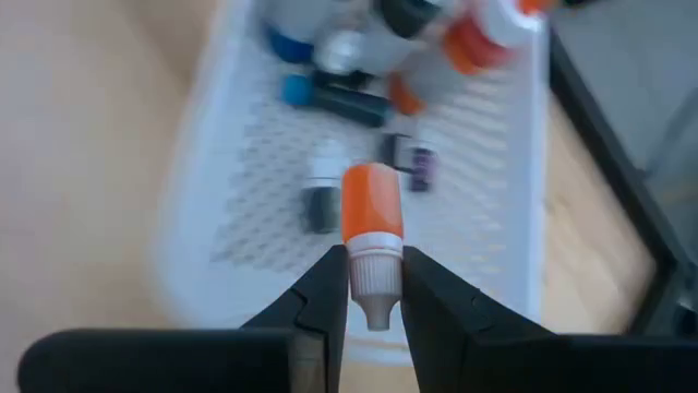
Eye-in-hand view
Q1. Tell me how far into the scene the spot at pixel (134, 170) sits, measured from the camera. Answer in inches. Digits only.
A1. 7.0

Q2. Please estimate how far the spot at pixel (472, 134) lies from the small orange-capped vial near (372, 223). Answer in inches. Digits only.
A2. 5.5

Q3. Give me the difference in range between the spot at pixel (472, 134) and the small orange-capped vial near (372, 223), the first being farther. Answer in inches. Digits only.
A3. 4.4

Q4. Distance from camera to the spot at pixel (613, 349): does it exceed 2 inches?
A4. No

